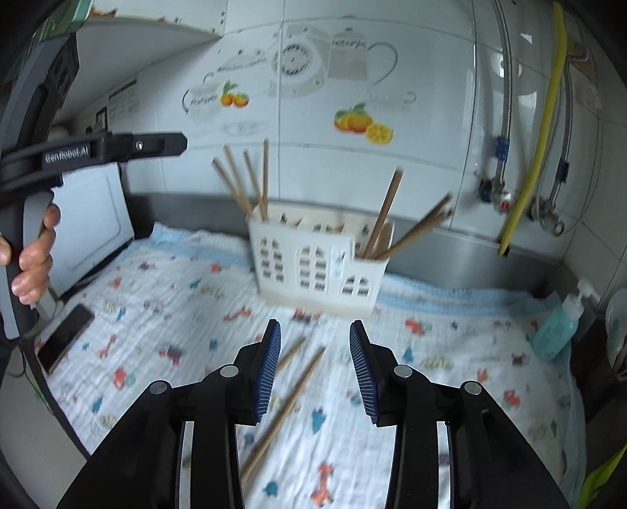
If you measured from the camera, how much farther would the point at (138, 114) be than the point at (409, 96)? Along the optical axis, the point at (138, 114) is offset behind the point at (409, 96) by 12.0 cm.
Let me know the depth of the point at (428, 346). The picture puts the point at (428, 346) at a depth of 31.5 cm.
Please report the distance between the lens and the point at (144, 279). The distance between the camera and the point at (144, 279) comes out to 41.2 cm.
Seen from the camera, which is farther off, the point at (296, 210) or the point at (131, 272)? Of the point at (296, 210) and the point at (131, 272), the one farther from the camera is the point at (131, 272).
